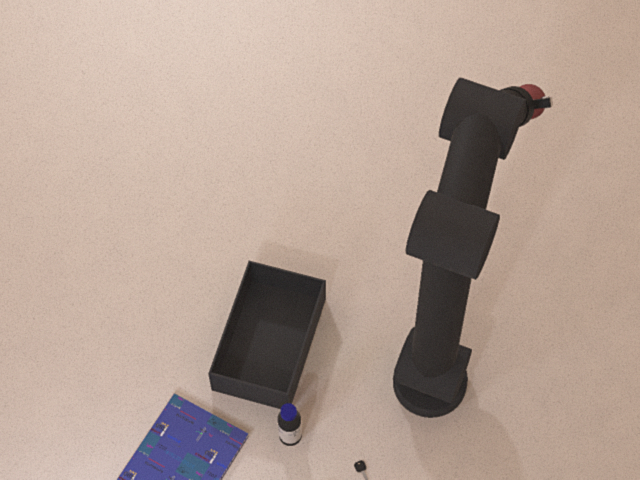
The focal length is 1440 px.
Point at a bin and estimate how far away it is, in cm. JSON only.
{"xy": [268, 335], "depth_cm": 284.1}
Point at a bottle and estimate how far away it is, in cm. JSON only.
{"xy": [289, 425], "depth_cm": 264.9}
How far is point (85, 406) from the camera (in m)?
2.776
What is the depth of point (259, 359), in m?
2.816
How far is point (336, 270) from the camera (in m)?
2.911
